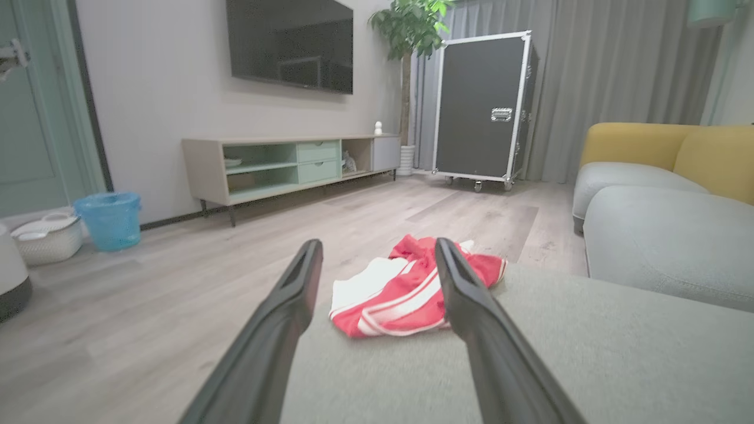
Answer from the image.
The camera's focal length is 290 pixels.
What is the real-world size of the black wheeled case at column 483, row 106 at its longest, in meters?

~1.26 meters

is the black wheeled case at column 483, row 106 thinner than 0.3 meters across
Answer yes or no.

No

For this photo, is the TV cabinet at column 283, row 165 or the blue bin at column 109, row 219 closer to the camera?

The blue bin

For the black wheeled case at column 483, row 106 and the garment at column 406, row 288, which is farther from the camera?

The black wheeled case

